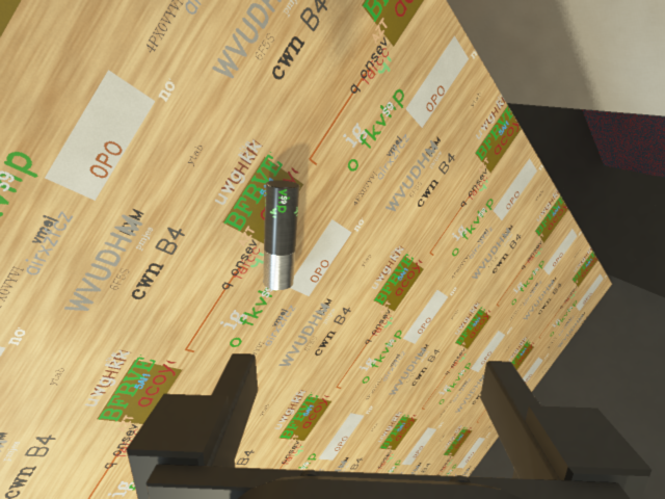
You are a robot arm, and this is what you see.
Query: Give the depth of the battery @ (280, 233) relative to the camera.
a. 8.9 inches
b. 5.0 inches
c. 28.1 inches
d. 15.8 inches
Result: a
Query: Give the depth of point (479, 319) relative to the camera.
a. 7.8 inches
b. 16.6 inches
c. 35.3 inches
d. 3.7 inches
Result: b
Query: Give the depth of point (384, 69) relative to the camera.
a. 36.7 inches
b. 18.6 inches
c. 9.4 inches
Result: c
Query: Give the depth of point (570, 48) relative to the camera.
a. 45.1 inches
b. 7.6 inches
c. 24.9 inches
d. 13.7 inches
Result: c
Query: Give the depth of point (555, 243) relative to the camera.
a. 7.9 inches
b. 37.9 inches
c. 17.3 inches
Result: c
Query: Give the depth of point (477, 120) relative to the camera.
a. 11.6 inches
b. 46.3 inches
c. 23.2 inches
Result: a
